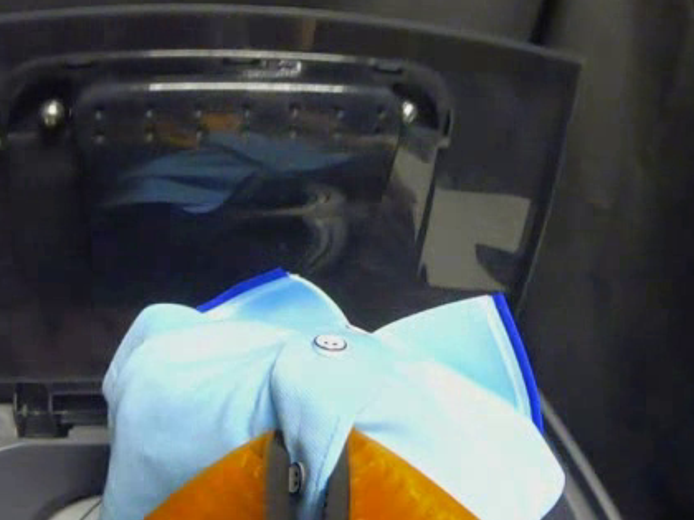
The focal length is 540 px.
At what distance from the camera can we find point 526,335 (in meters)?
0.943

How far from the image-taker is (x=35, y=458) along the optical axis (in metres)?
0.250

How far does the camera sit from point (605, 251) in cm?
77.9

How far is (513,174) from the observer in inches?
10.41

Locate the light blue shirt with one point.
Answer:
(303, 390)

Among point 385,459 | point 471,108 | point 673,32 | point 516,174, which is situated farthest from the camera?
point 673,32

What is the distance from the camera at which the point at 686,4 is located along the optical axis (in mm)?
552

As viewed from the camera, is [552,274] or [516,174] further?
[552,274]

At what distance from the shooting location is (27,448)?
24.6cm

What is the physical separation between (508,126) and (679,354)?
67.1 centimetres

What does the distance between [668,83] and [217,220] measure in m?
0.689

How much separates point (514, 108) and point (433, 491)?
0.202 metres

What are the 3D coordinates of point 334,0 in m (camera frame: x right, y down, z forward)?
(-0.012, -0.385, 0.628)

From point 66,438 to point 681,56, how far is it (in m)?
0.821

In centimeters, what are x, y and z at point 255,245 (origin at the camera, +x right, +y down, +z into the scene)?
(-4.2, -0.7, 24.5)

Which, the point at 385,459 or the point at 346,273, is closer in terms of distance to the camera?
the point at 385,459

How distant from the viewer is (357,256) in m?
0.268

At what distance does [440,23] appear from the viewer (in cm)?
71.0
